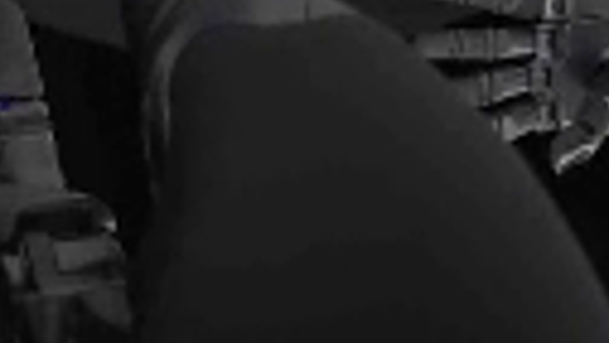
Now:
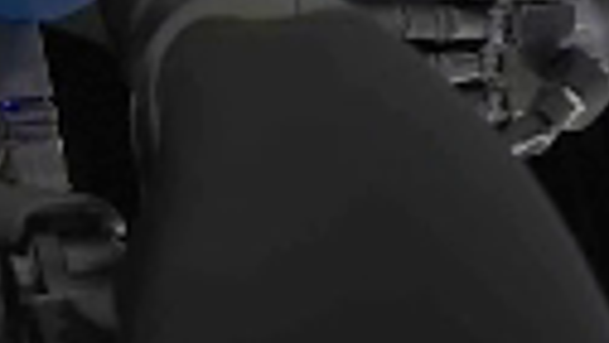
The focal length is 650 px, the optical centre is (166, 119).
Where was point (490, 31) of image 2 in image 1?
[537, 47]
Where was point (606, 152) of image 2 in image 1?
out of view
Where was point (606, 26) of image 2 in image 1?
out of view
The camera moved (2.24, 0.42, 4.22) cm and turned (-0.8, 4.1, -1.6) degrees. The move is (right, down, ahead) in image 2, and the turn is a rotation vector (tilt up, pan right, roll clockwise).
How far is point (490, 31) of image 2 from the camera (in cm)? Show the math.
Match in image 1: (537, 47)
Lens distortion: too large to triangulate
Depth by eye ≈ 37.6 cm
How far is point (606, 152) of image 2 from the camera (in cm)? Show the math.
Match in image 1: out of view, so can't triangulate
Depth by eye ≈ 109.2 cm
